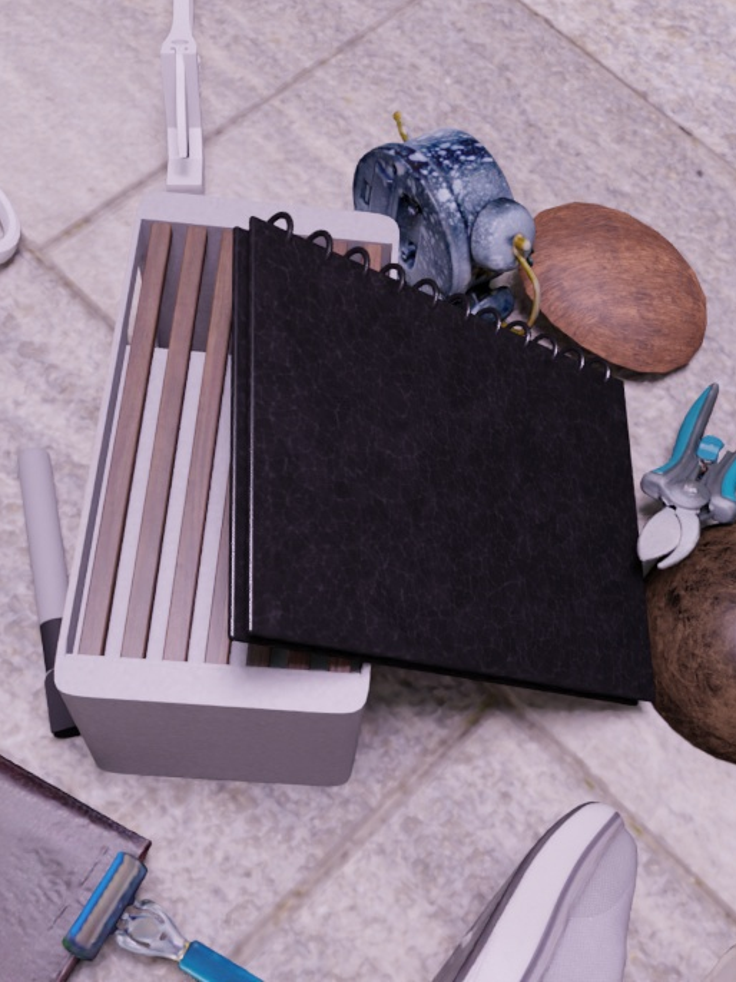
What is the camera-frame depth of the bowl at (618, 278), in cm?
69.5
